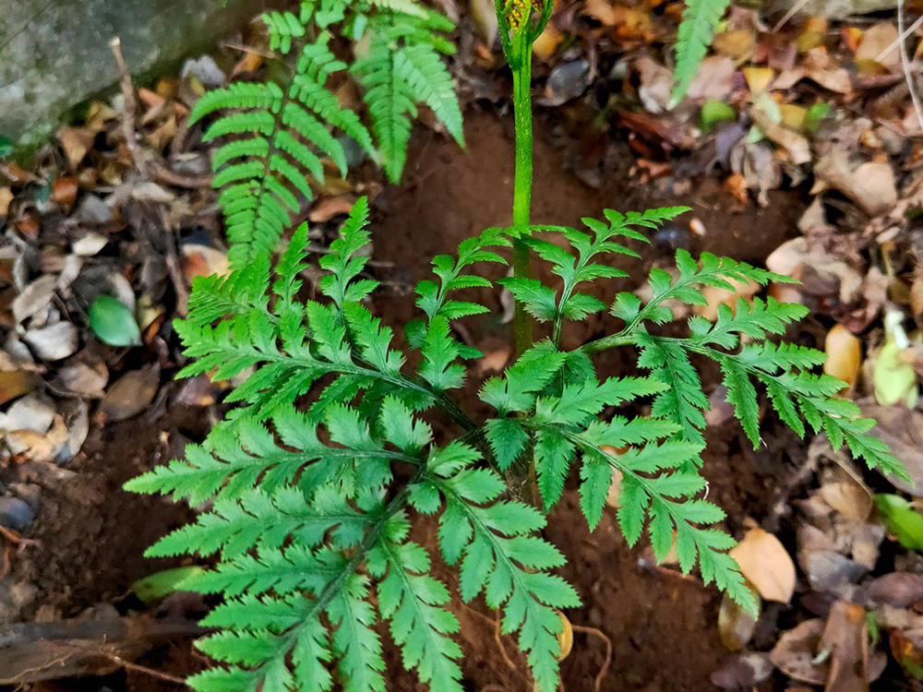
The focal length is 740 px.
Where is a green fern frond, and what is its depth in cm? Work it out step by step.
Position in the image: (405, 85)
Edge pixels: (398, 15), (400, 177)
Span in the image = √((400 - 398)² + (177 - 15)²) = 162 px
Physical span ≈ 10.2 cm
Distance from the camera = focal length · physical span / span in the image = 740 · 10.2 / 162 = 46.6 cm
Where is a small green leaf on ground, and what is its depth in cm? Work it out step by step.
Position in the image: (163, 582)
Edge pixels: (135, 593), (203, 567)
Span in the image = √((203 - 135)² + (593 - 567)²) = 73 px
Physical span ≈ 3.9 cm
Distance from the camera = focal length · physical span / span in the image = 740 · 3.9 / 73 = 39.5 cm
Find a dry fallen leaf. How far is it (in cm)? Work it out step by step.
Position in the image: (766, 565)
Edge pixels: (746, 533), (790, 600)
Span in the image = √((790 - 746)² + (600 - 533)²) = 80 px
Physical span ≈ 4.4 cm
Distance from the camera = focal length · physical span / span in the image = 740 · 4.4 / 80 = 40.7 cm
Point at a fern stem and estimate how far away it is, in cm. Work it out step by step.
Position in the image: (521, 177)
Edge pixels: (521, 30), (523, 351)
Span in the image = √((523 - 521)² + (351 - 30)²) = 321 px
Physical span ≈ 15.4 cm
Distance from the camera = focal length · physical span / span in the image = 740 · 15.4 / 321 = 35.5 cm
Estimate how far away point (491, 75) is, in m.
0.540
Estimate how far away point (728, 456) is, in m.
0.433
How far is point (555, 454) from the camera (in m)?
0.282
